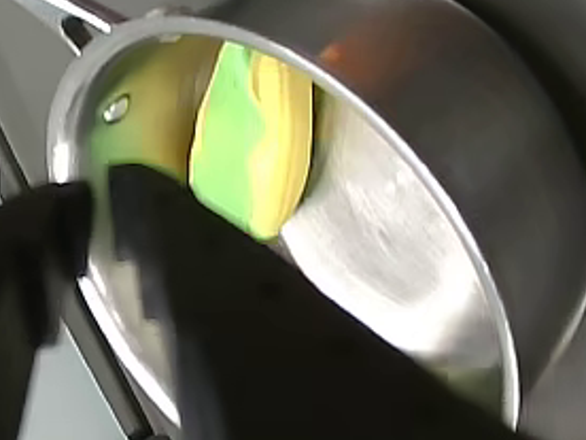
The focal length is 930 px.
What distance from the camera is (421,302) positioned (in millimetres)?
399

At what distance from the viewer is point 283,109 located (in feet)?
1.17

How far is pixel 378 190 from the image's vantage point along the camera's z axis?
386 millimetres

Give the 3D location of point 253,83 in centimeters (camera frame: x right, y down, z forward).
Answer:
(-1.5, -5.2, 35.2)

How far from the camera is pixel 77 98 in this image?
33.1cm

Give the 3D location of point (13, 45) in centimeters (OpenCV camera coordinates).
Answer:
(-16.0, -10.4, 51.1)

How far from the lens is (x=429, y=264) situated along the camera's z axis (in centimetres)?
38.6

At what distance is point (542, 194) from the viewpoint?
28.7cm

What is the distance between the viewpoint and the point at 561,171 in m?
0.30

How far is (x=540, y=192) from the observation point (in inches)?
11.30

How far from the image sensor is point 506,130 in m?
0.28

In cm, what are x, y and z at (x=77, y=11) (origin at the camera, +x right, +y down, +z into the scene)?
(-7.8, -7.8, 32.6)
